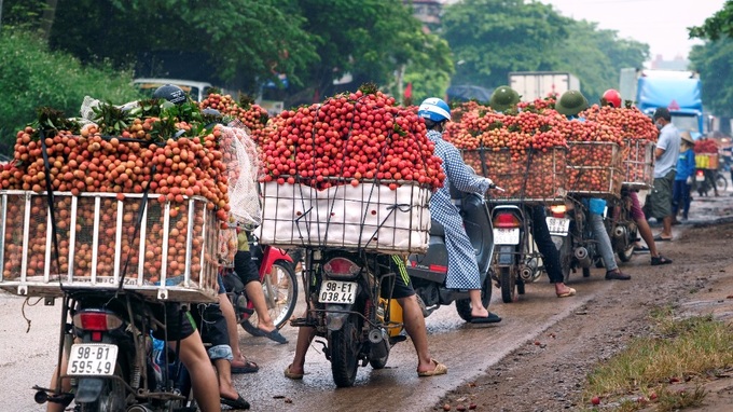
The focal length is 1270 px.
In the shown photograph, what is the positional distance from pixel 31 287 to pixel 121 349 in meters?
0.50

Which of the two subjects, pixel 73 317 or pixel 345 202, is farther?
pixel 345 202

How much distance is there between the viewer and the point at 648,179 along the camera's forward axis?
15.9 metres

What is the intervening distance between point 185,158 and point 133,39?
30.0 meters

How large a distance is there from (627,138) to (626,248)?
1.99 metres

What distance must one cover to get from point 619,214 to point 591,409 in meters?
9.58

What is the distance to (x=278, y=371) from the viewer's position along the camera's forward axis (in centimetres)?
894

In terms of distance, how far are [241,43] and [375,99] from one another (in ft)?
87.2

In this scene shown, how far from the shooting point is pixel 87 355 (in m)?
5.62

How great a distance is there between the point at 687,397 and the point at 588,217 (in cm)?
839

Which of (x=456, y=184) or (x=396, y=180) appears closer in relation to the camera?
(x=396, y=180)

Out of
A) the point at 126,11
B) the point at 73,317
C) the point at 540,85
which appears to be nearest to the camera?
the point at 73,317

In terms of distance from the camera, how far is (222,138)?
7004 millimetres

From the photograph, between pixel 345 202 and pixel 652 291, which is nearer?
pixel 345 202

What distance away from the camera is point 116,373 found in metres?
5.77

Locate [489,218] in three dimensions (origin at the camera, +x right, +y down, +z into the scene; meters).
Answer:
(1.10, 0.11, 11.28)

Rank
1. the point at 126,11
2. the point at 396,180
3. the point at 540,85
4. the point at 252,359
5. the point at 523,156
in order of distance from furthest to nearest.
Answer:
the point at 540,85 → the point at 126,11 → the point at 523,156 → the point at 252,359 → the point at 396,180

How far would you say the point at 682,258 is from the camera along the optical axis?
17234 millimetres

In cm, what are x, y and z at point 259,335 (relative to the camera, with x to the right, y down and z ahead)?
(-90, 109, 1062)

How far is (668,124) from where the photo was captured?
19.0m

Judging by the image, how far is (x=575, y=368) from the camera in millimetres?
8797

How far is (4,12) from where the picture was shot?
31.2 metres

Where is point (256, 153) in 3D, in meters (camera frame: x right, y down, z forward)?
(-0.65, -0.31, 7.47)
